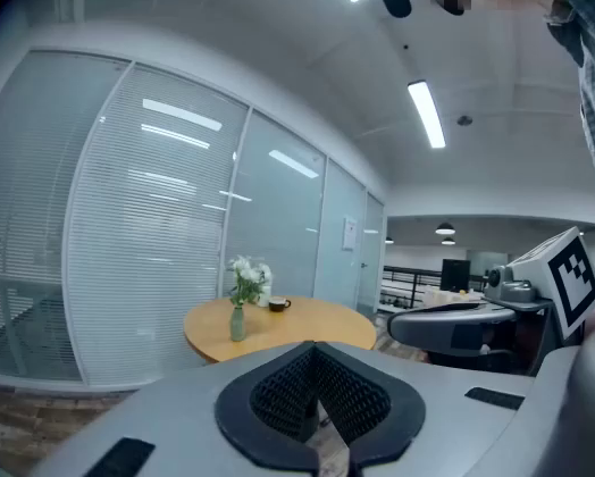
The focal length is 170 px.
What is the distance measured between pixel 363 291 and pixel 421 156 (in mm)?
3014

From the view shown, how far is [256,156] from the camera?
1.461 metres

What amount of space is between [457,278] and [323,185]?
7.582 feet

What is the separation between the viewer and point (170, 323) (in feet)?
3.197

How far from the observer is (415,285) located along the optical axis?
2.961m

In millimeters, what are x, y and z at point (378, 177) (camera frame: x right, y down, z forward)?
(1586, -1238, 3145)

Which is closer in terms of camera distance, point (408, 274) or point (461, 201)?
point (461, 201)

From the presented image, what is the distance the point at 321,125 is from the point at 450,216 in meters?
2.796

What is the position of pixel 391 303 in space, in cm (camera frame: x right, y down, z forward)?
(213.3, 145.9, 339.3)

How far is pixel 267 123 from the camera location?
1.523 m

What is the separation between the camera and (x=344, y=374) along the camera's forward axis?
6.9cm

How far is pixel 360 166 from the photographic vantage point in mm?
2670

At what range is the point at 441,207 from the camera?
8.724 ft

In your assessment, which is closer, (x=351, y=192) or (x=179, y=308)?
(x=179, y=308)

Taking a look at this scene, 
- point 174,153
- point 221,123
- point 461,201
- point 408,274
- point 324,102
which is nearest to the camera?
point 174,153

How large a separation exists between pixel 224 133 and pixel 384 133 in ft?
8.756

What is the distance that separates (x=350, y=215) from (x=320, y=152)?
97.6 centimetres

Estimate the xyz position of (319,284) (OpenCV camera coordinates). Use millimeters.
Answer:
(267, 556, 2006)

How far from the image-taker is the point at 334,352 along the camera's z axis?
0.284 ft

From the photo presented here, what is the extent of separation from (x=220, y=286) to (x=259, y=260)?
0.396m

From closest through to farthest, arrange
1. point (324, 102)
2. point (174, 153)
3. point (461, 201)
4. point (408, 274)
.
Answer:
point (174, 153) < point (324, 102) < point (461, 201) < point (408, 274)

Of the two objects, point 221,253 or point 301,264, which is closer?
point 221,253

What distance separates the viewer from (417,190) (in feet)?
9.864
